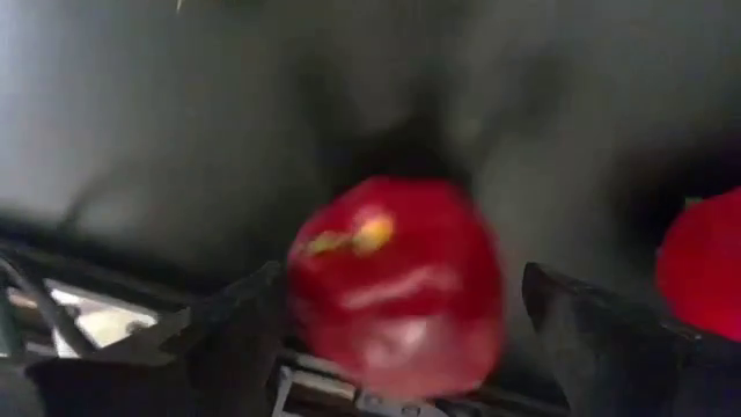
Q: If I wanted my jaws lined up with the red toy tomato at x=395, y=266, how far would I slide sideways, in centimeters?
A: 0.4 cm to the left
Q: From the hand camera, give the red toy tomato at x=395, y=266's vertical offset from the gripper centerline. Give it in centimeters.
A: 0.3 cm up
